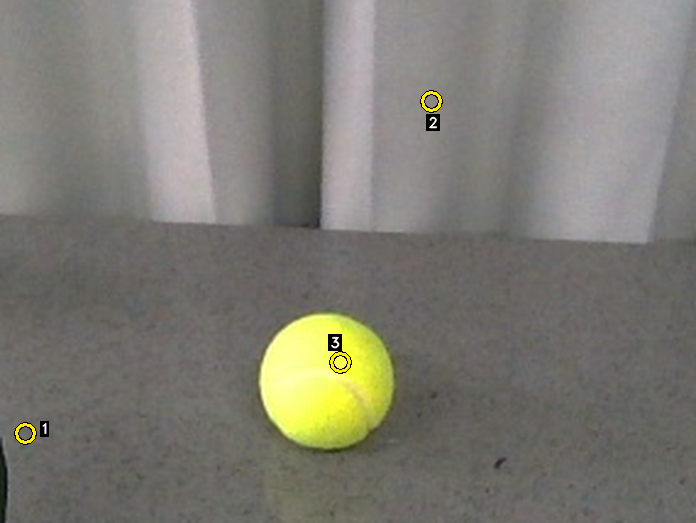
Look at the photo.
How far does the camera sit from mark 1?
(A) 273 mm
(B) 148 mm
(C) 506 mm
C
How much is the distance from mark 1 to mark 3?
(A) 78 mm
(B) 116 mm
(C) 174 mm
C
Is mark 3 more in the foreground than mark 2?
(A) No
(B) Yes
B
